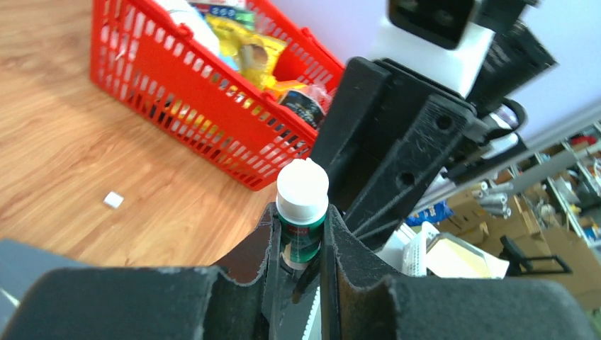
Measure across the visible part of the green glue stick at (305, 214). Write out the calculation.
True size ≈ 1.7 cm
Opposite edges: (278, 214), (325, 214)
Size in pixels = 325 - 278 = 47 px
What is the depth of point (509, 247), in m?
2.419
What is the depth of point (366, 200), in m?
0.154
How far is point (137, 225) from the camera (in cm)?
48.6
